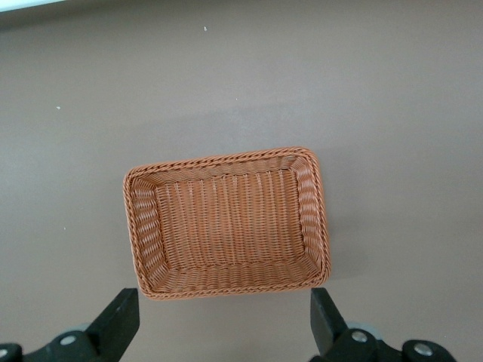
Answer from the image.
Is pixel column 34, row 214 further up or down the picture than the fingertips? up
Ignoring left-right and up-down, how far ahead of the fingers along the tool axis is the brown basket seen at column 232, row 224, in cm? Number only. 38.6
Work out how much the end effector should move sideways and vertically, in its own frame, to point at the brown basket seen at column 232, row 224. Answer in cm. 1.3 to the left; 4.7 down
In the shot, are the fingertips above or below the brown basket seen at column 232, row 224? below
